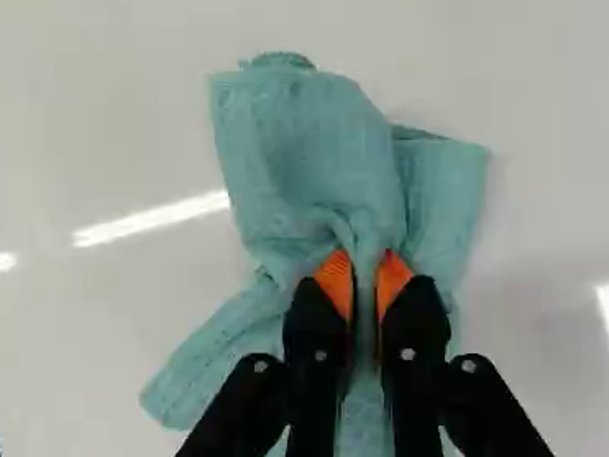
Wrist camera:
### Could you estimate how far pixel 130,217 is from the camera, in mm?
From where the picture was taken, pixel 130,217 is about 241 millimetres away.

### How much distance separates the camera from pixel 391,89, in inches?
From the lens, pixel 391,89 is about 8.2 inches away.

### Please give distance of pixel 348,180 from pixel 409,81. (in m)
The distance separating pixel 348,180 and pixel 409,81 is roughly 0.082 metres.

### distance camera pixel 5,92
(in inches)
Along the camera's viewing axis, pixel 5,92 is 10.2 inches out.

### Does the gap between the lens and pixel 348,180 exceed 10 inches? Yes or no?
No.

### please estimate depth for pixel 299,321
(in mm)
From the lens, pixel 299,321 is about 135 millimetres away.

